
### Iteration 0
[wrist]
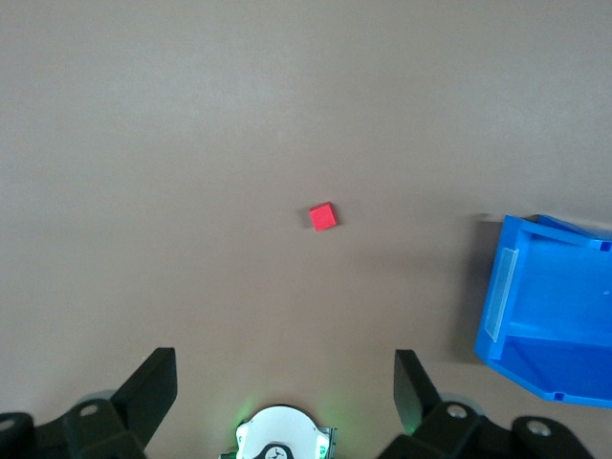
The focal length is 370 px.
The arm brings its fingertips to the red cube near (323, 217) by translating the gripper 0.03 meters to the right, 0.05 meters up and 0.44 meters forward.

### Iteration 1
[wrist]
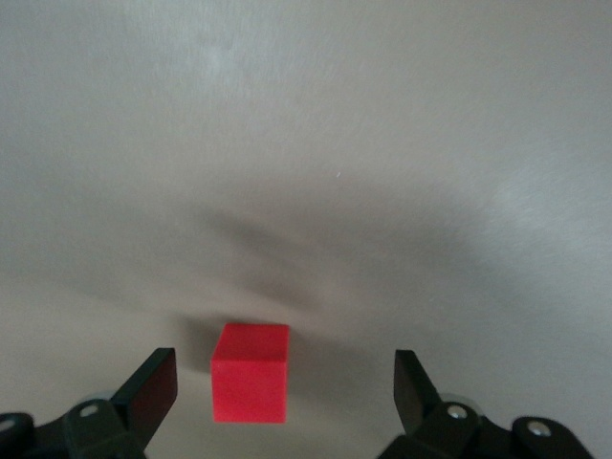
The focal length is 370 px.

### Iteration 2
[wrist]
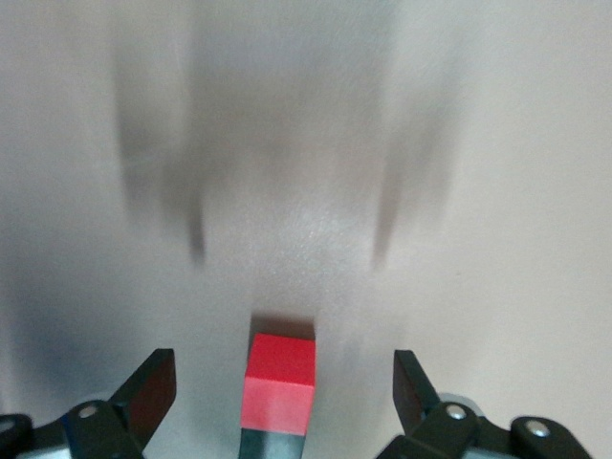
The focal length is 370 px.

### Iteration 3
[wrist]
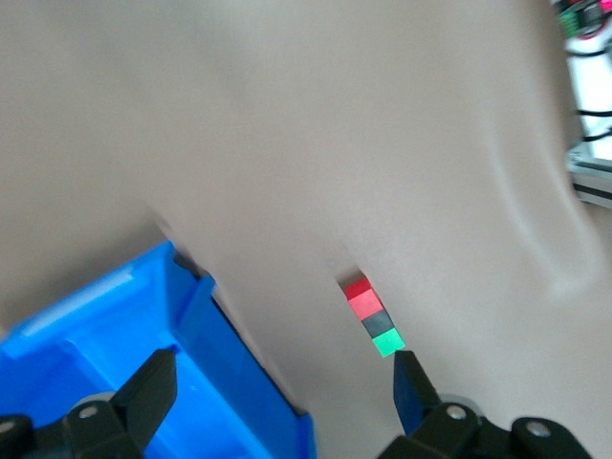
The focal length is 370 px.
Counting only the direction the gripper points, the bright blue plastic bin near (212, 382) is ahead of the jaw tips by 0.17 meters.
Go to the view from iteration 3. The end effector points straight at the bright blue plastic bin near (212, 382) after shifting 0.08 meters to the left and 0.09 meters down.
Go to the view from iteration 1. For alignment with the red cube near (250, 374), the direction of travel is left.
